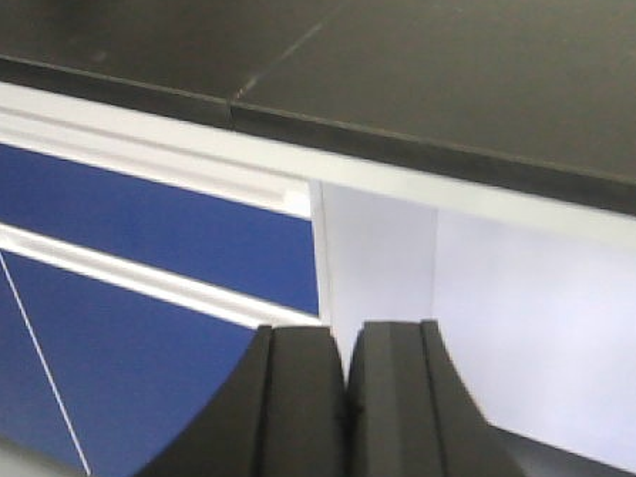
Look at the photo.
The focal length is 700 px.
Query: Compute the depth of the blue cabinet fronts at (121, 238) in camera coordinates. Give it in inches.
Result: 26.9
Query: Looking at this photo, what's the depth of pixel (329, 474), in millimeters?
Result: 87
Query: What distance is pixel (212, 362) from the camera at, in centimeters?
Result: 74.0
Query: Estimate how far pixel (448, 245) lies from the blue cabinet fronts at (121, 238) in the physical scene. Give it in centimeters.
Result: 52.5
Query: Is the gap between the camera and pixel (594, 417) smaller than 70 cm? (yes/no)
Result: no
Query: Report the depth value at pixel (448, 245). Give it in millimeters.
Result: 1043
